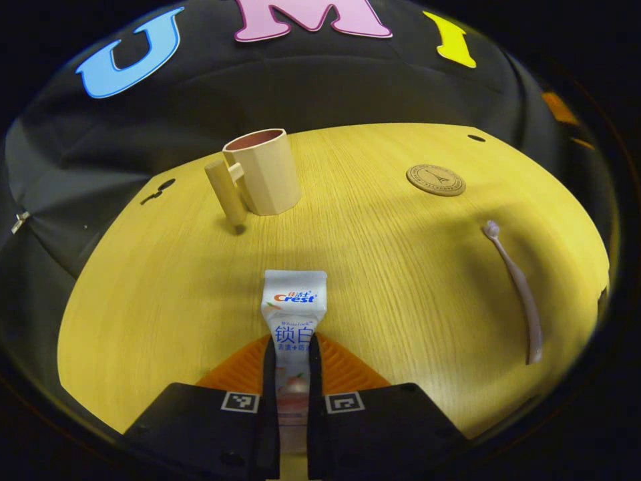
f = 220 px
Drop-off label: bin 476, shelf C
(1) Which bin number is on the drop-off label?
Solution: Bin 476
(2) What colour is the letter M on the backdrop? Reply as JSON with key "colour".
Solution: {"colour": "pink"}
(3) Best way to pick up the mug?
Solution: Grip the handle, keep it upright.
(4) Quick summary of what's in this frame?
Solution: A gripper holds a Crest toothpaste tube over a wooden table with a mug, a round coaster and a toothbrush, with big colourful letters on a dark backdrop behind.
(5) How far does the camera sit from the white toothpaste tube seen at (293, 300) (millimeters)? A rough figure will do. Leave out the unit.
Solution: 142
